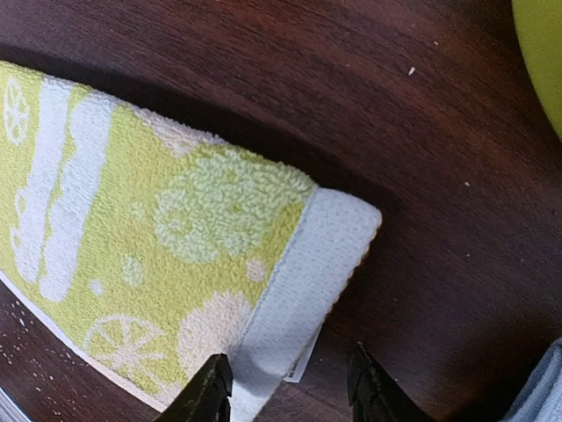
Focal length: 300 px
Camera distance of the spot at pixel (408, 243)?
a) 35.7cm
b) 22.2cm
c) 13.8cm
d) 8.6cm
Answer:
d)
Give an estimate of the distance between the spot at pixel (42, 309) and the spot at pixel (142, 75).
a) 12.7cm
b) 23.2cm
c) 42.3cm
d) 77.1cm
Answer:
a)
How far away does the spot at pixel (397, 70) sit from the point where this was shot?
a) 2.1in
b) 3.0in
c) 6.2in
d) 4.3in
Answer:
b)
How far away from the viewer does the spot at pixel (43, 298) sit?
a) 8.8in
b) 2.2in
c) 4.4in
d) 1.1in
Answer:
c)
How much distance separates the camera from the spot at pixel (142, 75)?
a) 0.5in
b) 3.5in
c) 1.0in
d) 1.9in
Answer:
b)
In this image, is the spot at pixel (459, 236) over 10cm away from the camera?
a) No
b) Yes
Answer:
a)
